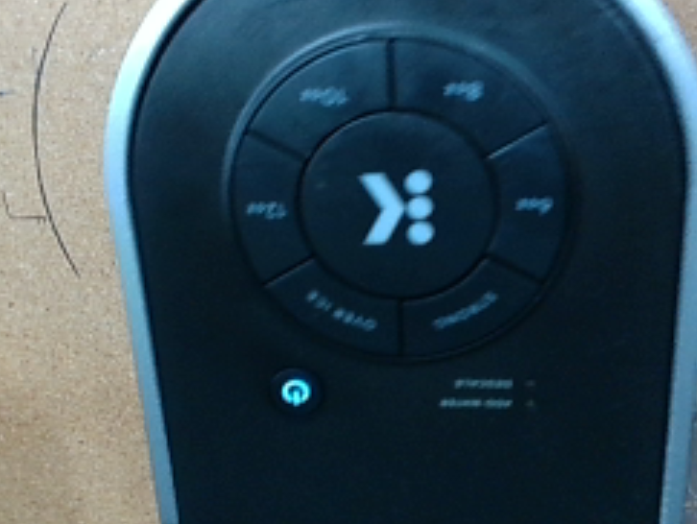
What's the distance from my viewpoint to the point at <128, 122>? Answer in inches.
6.8

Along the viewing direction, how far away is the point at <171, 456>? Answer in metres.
0.202

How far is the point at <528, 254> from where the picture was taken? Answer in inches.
6.9

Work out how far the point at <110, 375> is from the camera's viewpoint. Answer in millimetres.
558

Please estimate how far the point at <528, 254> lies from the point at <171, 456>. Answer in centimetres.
9.3

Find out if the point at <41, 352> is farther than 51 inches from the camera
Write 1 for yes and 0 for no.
0

